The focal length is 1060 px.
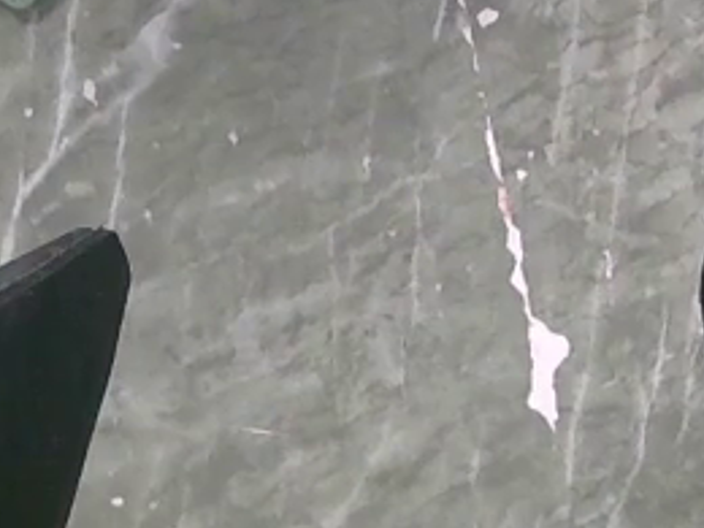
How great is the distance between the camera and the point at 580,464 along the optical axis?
1.276 feet

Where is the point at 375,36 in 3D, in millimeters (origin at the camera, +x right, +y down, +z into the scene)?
(8, -82, 376)

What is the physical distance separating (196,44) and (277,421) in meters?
0.129

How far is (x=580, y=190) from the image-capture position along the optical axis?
1.290 feet

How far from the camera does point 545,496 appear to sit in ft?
1.264

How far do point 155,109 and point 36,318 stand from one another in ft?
0.787

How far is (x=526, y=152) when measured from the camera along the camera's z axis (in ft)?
1.274

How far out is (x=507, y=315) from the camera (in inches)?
15.12

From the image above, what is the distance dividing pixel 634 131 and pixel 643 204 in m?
0.028

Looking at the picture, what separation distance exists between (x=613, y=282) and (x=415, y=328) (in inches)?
3.13

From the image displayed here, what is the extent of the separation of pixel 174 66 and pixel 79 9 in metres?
0.036

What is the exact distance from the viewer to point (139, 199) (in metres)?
0.354

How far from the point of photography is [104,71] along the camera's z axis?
35.2cm

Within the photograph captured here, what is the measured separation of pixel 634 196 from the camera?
399 millimetres

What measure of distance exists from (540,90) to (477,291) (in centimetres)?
7.9

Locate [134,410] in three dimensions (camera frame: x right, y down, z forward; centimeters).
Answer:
(-6.8, 4.5, 35.1)

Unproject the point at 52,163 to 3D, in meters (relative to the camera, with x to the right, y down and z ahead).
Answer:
(-0.095, -0.033, 0.348)

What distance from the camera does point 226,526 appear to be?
35.8cm
